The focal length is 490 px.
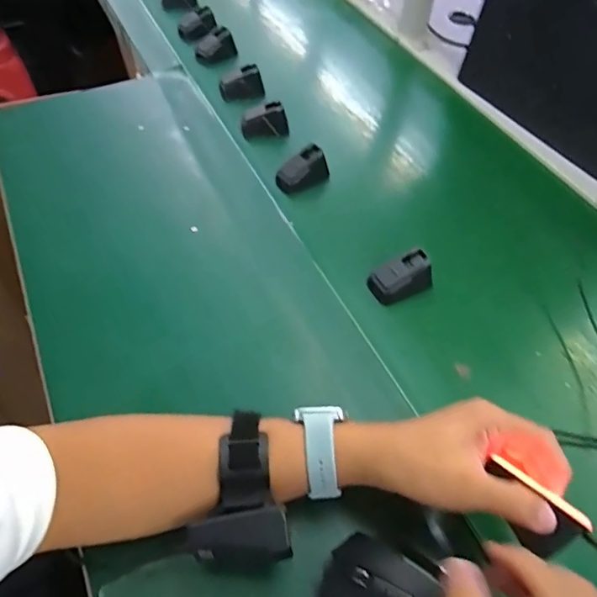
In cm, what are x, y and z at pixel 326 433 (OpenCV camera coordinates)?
(2.0, 9.8, 35.4)

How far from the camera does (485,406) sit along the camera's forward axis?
34.5 cm

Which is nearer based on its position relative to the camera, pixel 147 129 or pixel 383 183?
pixel 147 129

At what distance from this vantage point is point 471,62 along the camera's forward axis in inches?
31.13

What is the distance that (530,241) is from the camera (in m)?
0.64

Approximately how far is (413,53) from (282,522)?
0.84m

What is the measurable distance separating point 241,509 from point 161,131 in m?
0.53

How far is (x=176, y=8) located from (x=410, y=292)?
0.75 metres

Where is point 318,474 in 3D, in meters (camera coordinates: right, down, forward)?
(0.014, 0.127, 0.354)

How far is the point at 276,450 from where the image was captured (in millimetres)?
352

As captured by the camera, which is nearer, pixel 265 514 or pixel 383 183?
pixel 265 514

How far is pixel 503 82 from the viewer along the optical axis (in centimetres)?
73.5

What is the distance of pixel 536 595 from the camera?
0.893 feet

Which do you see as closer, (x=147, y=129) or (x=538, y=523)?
(x=538, y=523)

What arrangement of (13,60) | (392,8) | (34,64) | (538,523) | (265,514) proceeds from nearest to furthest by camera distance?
(538,523)
(265,514)
(392,8)
(13,60)
(34,64)

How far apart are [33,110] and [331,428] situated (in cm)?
64.9

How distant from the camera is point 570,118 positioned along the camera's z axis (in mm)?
663

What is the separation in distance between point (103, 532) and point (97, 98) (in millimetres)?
606

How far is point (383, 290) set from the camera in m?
0.53

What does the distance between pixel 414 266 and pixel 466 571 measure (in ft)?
1.02

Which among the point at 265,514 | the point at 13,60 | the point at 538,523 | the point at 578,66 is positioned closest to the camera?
the point at 538,523

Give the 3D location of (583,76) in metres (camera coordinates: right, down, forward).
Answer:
(0.372, -0.290, 0.640)

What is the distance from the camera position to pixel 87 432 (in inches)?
14.22
